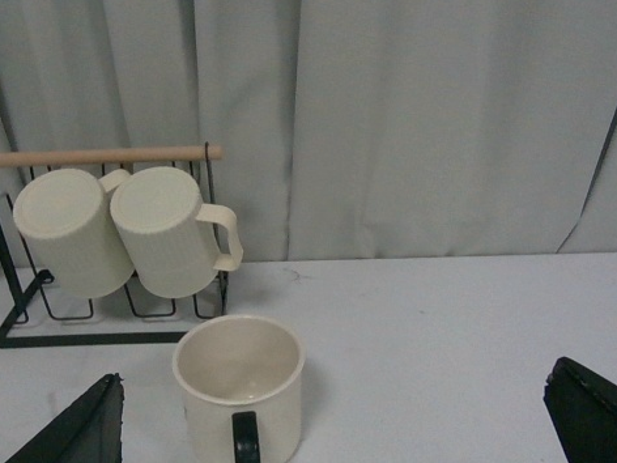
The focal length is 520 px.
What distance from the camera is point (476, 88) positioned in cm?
53.3

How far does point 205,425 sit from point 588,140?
19.12 inches

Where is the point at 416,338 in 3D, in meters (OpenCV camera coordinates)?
(0.107, 0.107, 0.523)

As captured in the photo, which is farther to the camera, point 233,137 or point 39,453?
point 233,137

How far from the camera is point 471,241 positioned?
654 millimetres

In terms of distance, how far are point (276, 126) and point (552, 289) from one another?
1.190ft

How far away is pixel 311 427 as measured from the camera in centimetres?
41.5

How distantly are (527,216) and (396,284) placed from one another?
0.574 feet

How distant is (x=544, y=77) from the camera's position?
0.531m

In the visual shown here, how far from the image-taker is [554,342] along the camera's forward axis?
0.525 meters

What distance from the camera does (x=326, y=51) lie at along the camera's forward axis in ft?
1.607

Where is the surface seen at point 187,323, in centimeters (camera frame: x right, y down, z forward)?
(-12.4, 9.4, 52.2)

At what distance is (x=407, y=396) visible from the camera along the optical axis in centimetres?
45.0

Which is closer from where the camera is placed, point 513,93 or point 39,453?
point 39,453

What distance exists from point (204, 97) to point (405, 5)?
0.200 metres

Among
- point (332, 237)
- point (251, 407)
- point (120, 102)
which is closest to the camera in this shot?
point (251, 407)

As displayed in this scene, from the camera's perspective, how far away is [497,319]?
0.555 meters

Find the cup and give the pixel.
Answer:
[238,391]
